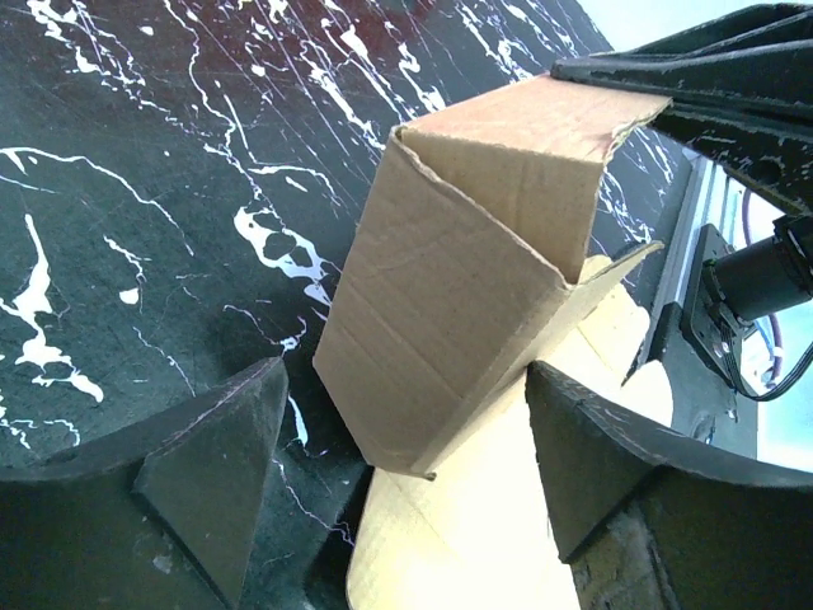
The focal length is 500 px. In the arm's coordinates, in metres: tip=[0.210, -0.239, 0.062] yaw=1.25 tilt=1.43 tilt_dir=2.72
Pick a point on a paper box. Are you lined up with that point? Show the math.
Paper box: at (459, 291)
Going straight down, the gripper lands at: (402, 373)
Gap right in the image ≈ -0.012 m, ignoring height (the point only appears right of the landing spot because of the viewpoint)
Gap up in the image ≈ 0.003 m
Image right, in the arm's axes = (cos(yaw), sin(yaw)) = (cos(1.25), sin(1.25)) = (0.315, 0.949)
Image up, in the arm's axes = (-sin(yaw), cos(yaw)) = (-0.949, 0.315)
Move = gap right × image right + gap up × image up = -0.012 × (0.315, 0.949) + 0.003 × (-0.949, 0.315) = (-0.007, -0.010) m
New position = tip + move = (0.210, -0.239) + (-0.007, -0.010) = (0.203, -0.249) m
Length of the move = √((-0.007)² + (-0.010)²) = 0.012 m
Lined up (within 0.02 m)? 0.012 < 0.02, so yes
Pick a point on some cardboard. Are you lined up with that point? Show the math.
Cardboard: at (461, 540)
Going straight down, the gripper lands at: (402, 373)
Gap right in the image ≈ 0.067 m
Gap up in the image ≈ -0.039 m
Image right, in the arm's axes = (cos(yaw), sin(yaw)) = (cos(1.25), sin(1.25)) = (0.315, 0.949)
Image up, in the arm's axes = (-sin(yaw), cos(yaw)) = (-0.949, 0.315)
Move = gap right × image right + gap up × image up = 0.067 × (0.315, 0.949) + (-0.039) × (-0.949, 0.315) = (0.058, 0.051) m
New position = tip + move = (0.210, -0.239) + (0.058, 0.051) = (0.268, -0.188) m
Length of the move = √(0.058² + 0.051²) = 0.077 m
Lined up (within 0.02 m)? 0.077 ≥ 0.02, so no
